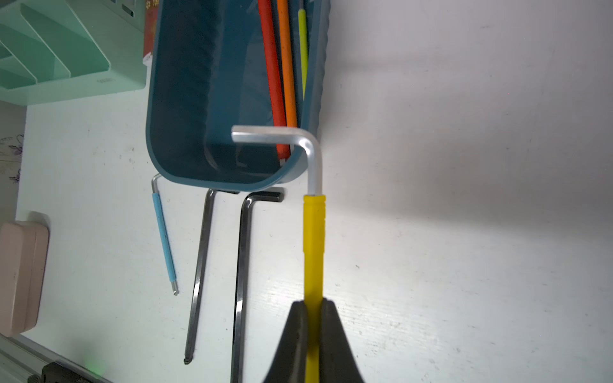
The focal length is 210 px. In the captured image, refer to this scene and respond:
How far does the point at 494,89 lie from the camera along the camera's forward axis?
0.582ft

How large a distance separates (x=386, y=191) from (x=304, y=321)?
147 mm

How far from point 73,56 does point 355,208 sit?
1.398 ft

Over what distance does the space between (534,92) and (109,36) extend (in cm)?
45.0

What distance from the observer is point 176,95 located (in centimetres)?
22.6

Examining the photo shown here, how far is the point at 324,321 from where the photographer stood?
0.259 feet

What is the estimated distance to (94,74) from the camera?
276 millimetres

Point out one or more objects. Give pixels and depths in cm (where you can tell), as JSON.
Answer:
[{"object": "yellow-sleeved hex key", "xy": [314, 232], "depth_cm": 8.4}, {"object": "pink case", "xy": [19, 278]}]

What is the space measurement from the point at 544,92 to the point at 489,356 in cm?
19.9

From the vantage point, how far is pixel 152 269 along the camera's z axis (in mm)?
282

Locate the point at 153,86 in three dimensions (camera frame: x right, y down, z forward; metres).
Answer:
(-0.148, -0.094, 0.207)

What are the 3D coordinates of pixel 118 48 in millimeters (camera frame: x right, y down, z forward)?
(-242, -170, 276)

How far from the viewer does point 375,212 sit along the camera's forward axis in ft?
0.656

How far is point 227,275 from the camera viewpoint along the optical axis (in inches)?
9.68

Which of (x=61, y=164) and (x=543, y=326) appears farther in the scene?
(x=61, y=164)

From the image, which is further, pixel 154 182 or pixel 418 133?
pixel 154 182

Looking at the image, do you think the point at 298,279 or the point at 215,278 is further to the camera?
the point at 215,278

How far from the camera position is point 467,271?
17.7 cm
